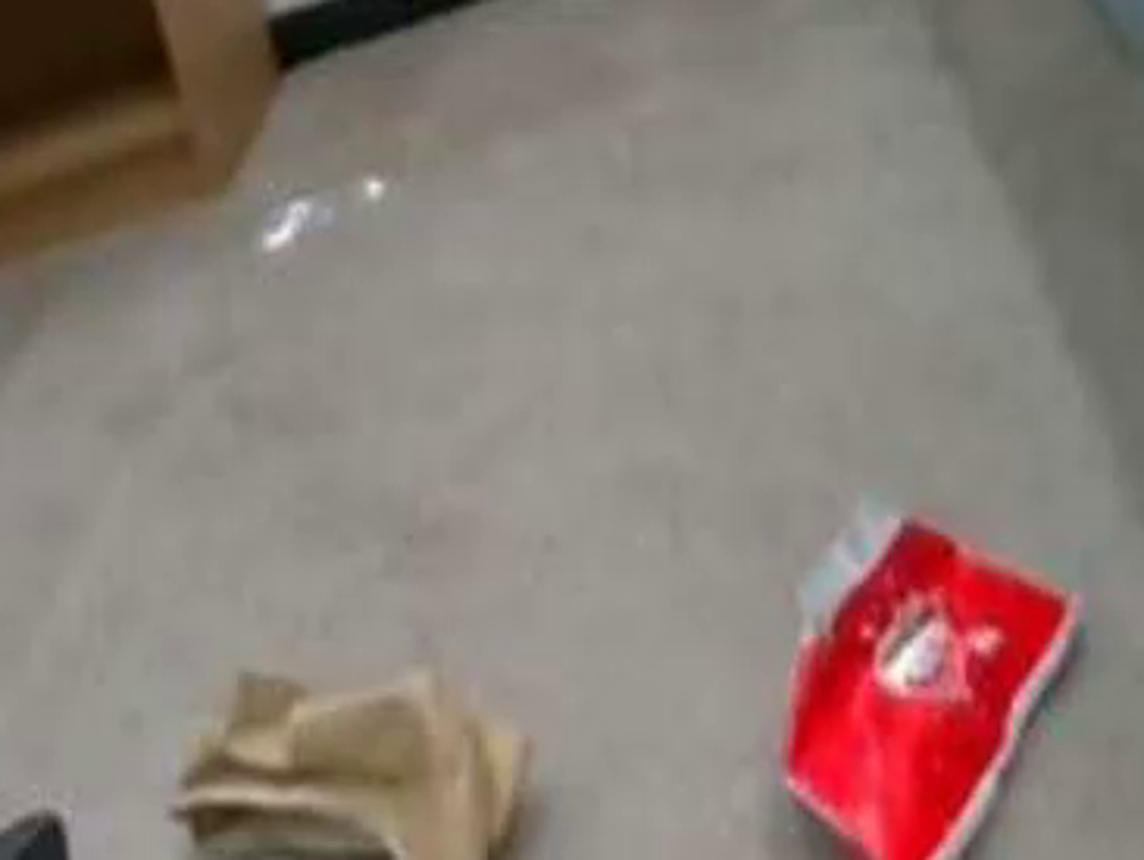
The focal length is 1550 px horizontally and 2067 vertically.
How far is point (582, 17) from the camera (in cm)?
160.5
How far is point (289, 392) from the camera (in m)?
1.138
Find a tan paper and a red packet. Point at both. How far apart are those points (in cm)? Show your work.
Tan paper: pixel (401, 774), depth ≈ 67.7 cm
Red packet: pixel (933, 648), depth ≈ 64.7 cm
Gap across the image ≈ 22.9 cm
Depth gap = 67.7 - 64.7 = 3.0 cm
Total distance = √(gap across the image² + depth gap²) = √(22.9² + 3.0²) = 23.1 cm
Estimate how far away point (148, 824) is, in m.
0.796
